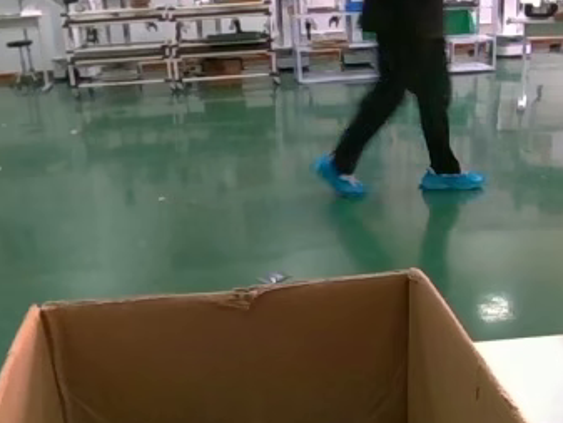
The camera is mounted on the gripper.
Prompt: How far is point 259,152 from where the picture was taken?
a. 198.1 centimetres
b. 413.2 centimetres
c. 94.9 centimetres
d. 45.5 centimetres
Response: b.

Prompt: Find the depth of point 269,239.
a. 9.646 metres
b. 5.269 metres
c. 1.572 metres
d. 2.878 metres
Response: d.

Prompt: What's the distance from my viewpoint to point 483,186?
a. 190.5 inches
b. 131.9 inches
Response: b.

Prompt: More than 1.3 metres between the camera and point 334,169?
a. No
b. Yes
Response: b.

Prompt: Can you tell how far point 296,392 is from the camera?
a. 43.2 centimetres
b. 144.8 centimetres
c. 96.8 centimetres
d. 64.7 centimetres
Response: a.

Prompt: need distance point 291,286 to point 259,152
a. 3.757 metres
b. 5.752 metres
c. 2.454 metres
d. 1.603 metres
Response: a.

